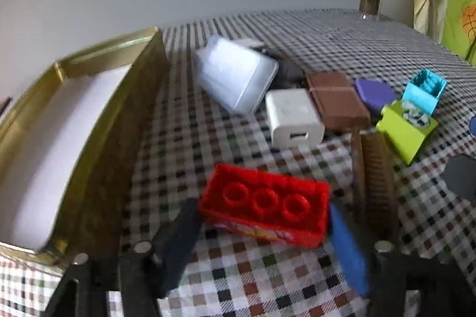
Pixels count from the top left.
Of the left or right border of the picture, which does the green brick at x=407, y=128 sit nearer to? right
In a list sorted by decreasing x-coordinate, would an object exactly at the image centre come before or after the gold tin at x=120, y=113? before
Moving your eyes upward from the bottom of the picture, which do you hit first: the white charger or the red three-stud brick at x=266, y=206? the red three-stud brick
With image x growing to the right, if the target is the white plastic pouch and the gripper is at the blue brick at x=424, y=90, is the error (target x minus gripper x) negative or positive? negative
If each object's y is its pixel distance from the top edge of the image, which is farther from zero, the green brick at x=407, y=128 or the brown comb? the brown comb
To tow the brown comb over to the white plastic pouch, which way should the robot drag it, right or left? left
